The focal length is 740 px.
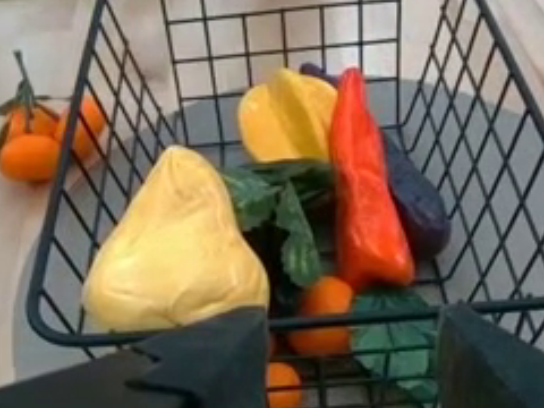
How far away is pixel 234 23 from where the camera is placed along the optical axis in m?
0.645

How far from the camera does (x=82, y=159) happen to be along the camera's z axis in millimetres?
494

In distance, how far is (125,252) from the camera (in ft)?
0.973

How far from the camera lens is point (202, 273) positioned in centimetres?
28.4

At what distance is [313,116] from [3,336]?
219 millimetres

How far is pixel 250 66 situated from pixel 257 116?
0.478ft

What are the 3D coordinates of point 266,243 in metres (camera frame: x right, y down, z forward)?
(-0.003, 0.019, 0.346)

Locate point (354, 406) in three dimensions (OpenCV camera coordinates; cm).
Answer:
(3.8, 9.4, 33.9)

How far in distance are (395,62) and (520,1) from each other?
0.160 meters

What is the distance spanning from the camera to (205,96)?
54.3 centimetres

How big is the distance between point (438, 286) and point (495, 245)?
4.3 cm

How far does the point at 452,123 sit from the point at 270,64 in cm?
16.3

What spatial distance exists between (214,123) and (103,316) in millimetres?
272

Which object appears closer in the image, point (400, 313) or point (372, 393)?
point (400, 313)

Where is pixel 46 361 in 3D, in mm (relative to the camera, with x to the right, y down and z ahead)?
(-125, 88, 404)

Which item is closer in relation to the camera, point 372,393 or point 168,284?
point 168,284

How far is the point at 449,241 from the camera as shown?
16.85 inches

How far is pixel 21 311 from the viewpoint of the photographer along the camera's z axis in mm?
435

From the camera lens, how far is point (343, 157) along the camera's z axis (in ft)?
1.323

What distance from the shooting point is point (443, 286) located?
407 millimetres
